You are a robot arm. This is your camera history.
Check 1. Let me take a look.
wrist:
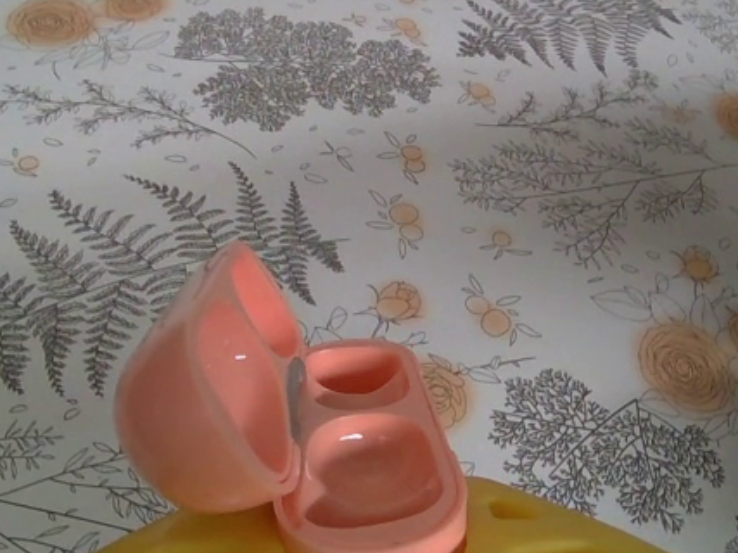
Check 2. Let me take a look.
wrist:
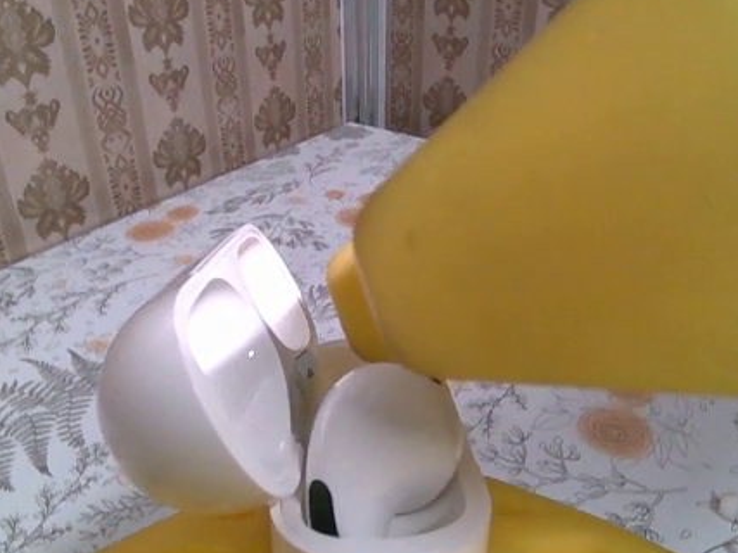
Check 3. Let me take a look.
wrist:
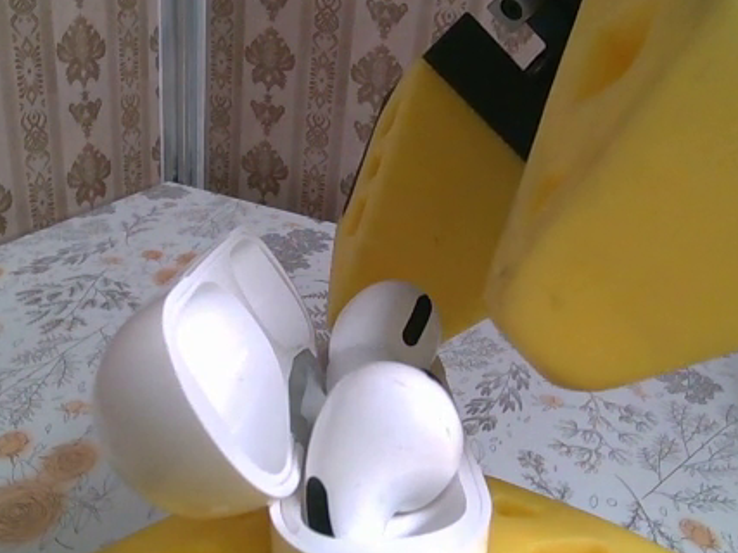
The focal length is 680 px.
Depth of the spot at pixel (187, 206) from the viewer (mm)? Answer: 769 mm.
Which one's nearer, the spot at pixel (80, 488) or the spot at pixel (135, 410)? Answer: The spot at pixel (135, 410).
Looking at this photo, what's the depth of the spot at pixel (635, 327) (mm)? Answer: 61 mm.
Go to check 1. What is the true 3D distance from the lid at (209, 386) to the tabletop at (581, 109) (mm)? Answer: 324 mm.
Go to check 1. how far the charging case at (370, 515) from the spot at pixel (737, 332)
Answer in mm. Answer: 259 mm.
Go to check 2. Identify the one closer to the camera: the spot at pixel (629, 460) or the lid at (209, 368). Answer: The lid at (209, 368).
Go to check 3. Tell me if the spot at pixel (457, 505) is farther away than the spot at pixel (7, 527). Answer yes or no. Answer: No.
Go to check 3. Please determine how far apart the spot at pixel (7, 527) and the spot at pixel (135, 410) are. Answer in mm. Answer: 334 mm.
